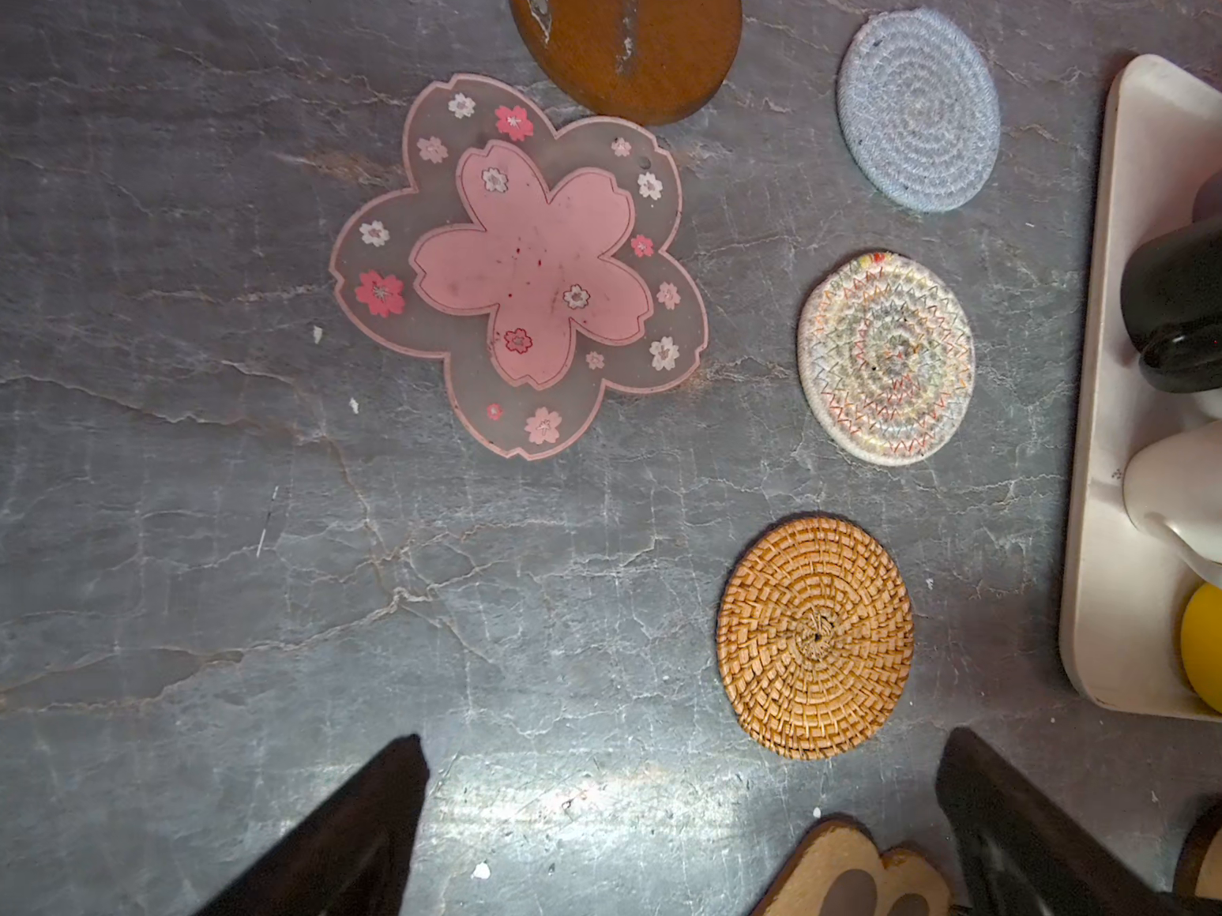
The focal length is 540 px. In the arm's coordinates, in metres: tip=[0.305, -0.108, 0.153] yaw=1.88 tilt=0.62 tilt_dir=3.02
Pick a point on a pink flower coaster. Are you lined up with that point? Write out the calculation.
Pink flower coaster: pixel (506, 269)
Going straight down, the gripper lands at: (582, 613)
Gap right in the image: about -0.034 m
Gap up in the image: about 0.139 m
Image right, in the arm's axes = (cos(yaw), sin(yaw)) = (cos(1.88), sin(1.88)) = (-0.304, 0.953)
Image up, in the arm's axes = (-sin(yaw), cos(yaw)) = (-0.953, -0.304)
Move = gap right * image right + gap up * image up = -0.034 * (-0.304, 0.953) + 0.139 * (-0.953, -0.304) = (-0.122, -0.075) m
Target = tip + move = (0.305, -0.108) + (-0.122, -0.075) = (0.183, -0.183) m
Length of the move = sqrt((-0.122)^2 + (-0.075)^2) = 0.143 m
Lined up (within 0.02 m)? 0.143 >= 0.02, so no
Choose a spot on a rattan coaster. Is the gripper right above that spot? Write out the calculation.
Rattan coaster: pixel (817, 628)
Going straight down, the gripper lands at: (582, 613)
Gap right in the image: about 0.112 m
Gap up in the image: about -0.013 m
Image right, in the arm's axes = (cos(yaw), sin(yaw)) = (cos(1.88), sin(1.88)) = (-0.304, 0.953)
Image up, in the arm's axes = (-sin(yaw), cos(yaw)) = (-0.953, -0.304)
Move = gap right * image right + gap up * image up = 0.112 * (-0.304, 0.953) + (-0.013) * (-0.953, -0.304) = (-0.022, 0.111) m
Target = tip + move = (0.305, -0.108) + (-0.022, 0.111) = (0.283, 0.003) m
Length of the move = sqrt((-0.022)^2 + 0.111^2) = 0.113 m
Lined up (within 0.02 m)? 0.113 >= 0.02, so no
